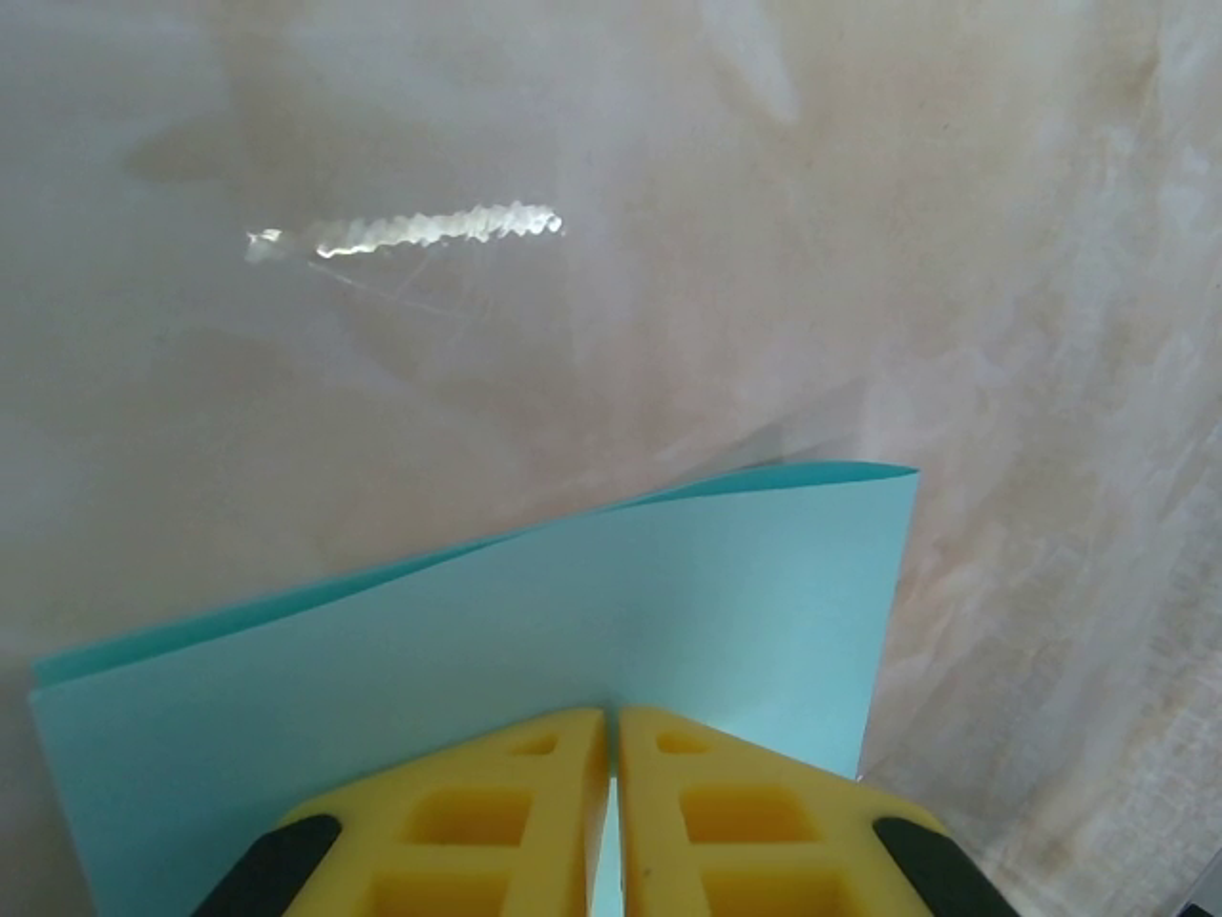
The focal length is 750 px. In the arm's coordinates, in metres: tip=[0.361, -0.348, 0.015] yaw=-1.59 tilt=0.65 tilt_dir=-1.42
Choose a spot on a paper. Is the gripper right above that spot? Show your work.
Paper: pixel (722, 600)
Spot straight below the gripper: (604, 738)
Error right in the picture ~ 0.018 m
Error up in the picture ~ 0.013 m
Picture right, in the arm's axes = (cos(yaw), sin(yaw)) = (cos(-1.59), sin(-1.59)) = (-0.019, -1.000)
Picture up, in the arm's axes = (-sin(yaw), cos(yaw)) = (1.000, -0.019)
Move = error right * picture right + error up * picture up = 0.018 * (-0.019, -1.000) + 0.013 * (1.000, -0.019) = (0.013, -0.018) m
New position = tip + move = (0.361, -0.348) + (0.013, -0.018) = (0.374, -0.366) m
Length of the move = sqrt(0.013**2 + (-0.018)**2) = 0.022 m
Lined up (within 0.02 m)? 0.022 >= 0.02, so no
